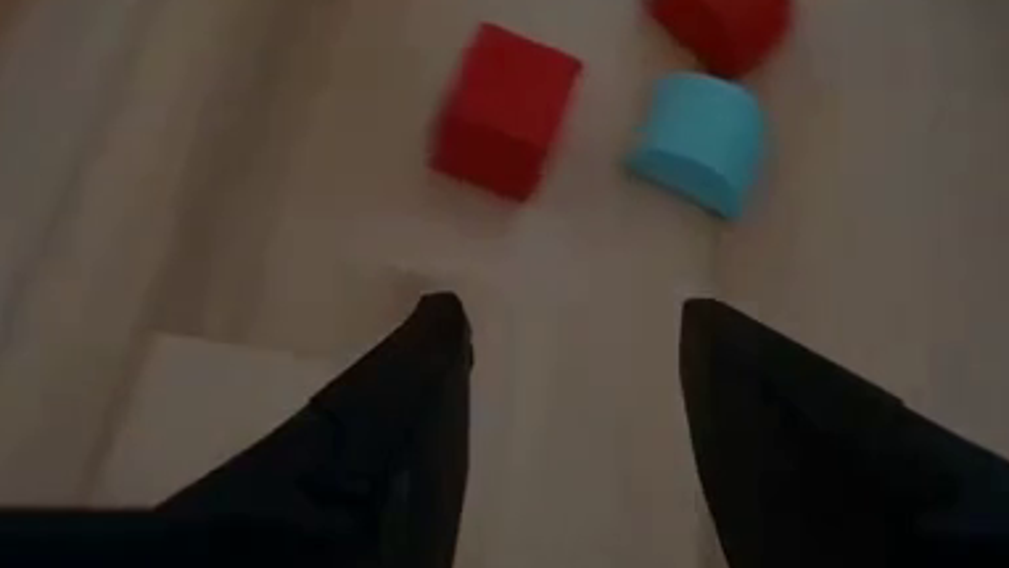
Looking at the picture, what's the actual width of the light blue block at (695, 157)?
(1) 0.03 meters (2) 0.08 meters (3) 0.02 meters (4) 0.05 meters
1

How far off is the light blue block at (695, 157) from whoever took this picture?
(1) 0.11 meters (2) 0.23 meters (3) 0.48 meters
2

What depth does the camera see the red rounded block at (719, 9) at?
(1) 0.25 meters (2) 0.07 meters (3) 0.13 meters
1

